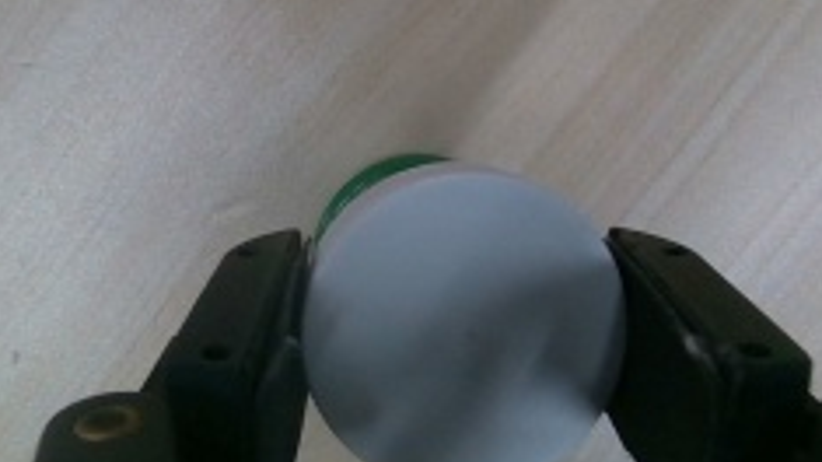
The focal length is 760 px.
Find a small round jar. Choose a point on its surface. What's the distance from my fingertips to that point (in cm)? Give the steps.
Where the fingertips would meet: pixel (446, 292), depth ≈ 11.4 cm
Small round jar: pixel (463, 330), depth ≈ 8.9 cm
Forward = object depth - fingertip depth = 8.9 - 11.4 = -2.5 cm
Right of the fingertips ≈ 0.0 cm
Down from the fingertips ≈ 0.3 cm
Distance = √(forward² + right² + down²) = √((-2.5)² + 0.0² + 0.3²) = 2.5 cm
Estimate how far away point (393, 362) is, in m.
0.09
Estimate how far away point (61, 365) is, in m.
0.14
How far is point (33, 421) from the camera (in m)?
0.14
